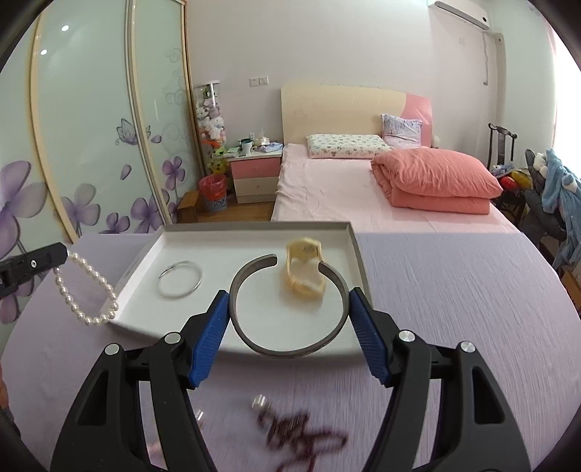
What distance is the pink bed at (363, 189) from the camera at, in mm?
~1196 mm.
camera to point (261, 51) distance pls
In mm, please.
~1522 mm.
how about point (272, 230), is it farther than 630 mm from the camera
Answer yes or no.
No.
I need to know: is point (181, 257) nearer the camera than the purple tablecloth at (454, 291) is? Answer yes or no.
No.
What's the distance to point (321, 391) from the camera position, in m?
~0.168 m.
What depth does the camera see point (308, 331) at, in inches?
~8.8 in.
